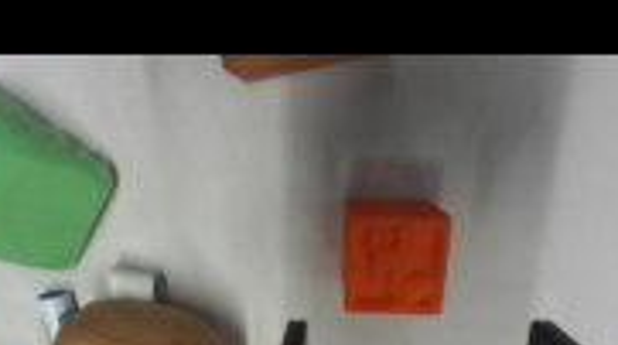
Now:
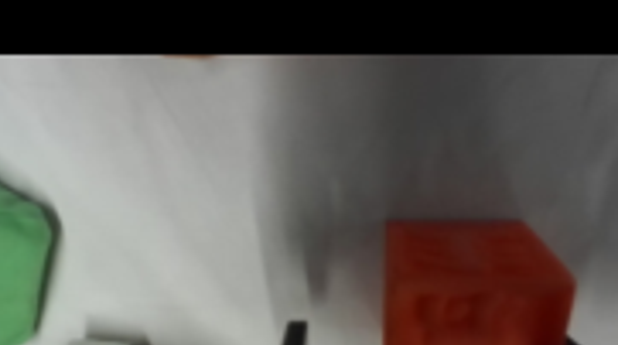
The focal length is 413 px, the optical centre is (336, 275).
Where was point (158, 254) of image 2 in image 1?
[188, 208]
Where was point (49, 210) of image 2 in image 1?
[114, 168]
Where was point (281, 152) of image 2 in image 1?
[286, 146]
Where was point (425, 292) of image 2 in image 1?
[371, 221]
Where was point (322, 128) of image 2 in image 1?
[313, 134]
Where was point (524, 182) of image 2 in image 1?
[432, 181]
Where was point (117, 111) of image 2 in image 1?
[180, 107]
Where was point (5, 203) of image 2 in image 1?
[89, 157]
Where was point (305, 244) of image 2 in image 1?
[293, 209]
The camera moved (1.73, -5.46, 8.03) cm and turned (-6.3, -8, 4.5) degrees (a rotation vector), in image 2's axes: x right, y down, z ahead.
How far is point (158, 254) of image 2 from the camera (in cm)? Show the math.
Match in image 1: (188, 208)
Lens distortion: small
Without the rotation = (188, 208) rotated by (6.3, 8, -4.5) degrees = (241, 174)
Disparity in x = 241 - 158 = 83 px
Pixels from centre = 241 - 336 = -95 px
Depth = (focal length * move right - pixels from centre * move ahead) / disparity = (413 * 1.73 - (-95) * 8.03) / 83 = (714.49 - (-762.85)) / 83 = 1477.34 / 83 = 17.8 cm
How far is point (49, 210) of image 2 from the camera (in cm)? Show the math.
Match in image 1: (114, 168)
Lens distortion: small
Without the rotation = (114, 168) rotated by (6.3, 8, -4.5) degrees = (169, 142)
Disparity in x = 169 - 49 = 120 px
Pixels from centre = 169 - 336 = -167 px
Depth = (focal length * move right - pixels from centre * move ahead) / disparity = (413 * 1.73 - (-167) * 8.03) / 120 = (714.49 - (-1341.01)) / 120 = 2055.5 / 120 = 17.1 cm
